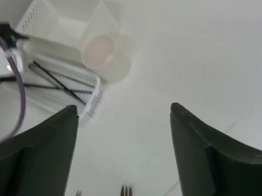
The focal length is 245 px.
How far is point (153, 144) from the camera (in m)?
0.440
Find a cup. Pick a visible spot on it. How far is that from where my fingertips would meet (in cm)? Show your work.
Where the fingertips would meet: at (123, 109), depth: about 14.9 cm
Cup: at (101, 54), depth: about 51.5 cm
Forward = object depth - fingertip depth = 51.5 - 14.9 = 36.6 cm
Right of the fingertips: about -6.0 cm
Down from the fingertips: about -6.8 cm
Total distance = sqrt(forward^2 + right^2 + down^2) = sqrt(36.6^2 + (-6.0)^2 + (-6.8)^2) = 37.7 cm
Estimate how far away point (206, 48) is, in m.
0.480
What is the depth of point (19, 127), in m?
0.560
